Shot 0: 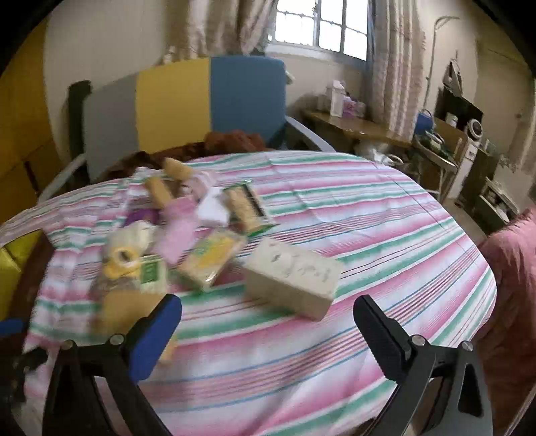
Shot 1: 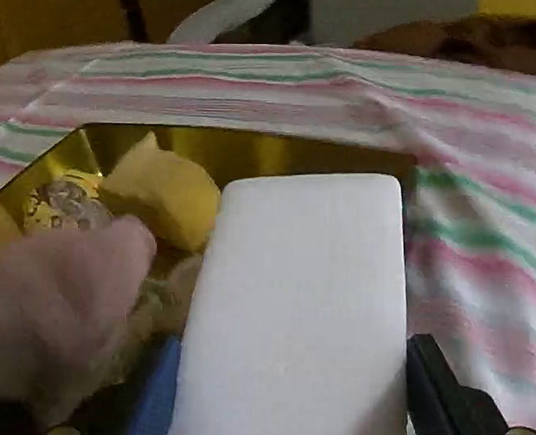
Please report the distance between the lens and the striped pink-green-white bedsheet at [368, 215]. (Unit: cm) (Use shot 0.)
37.6

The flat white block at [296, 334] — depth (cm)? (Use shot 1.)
11.5

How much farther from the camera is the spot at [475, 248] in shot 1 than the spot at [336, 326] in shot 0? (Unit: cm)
5.9

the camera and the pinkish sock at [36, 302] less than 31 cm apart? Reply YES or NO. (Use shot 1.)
YES

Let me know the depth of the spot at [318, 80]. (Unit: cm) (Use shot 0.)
105.9

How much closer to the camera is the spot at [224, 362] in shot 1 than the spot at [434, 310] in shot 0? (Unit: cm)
10.3

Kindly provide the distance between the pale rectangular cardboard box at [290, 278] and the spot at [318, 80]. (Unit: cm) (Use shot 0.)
140.7

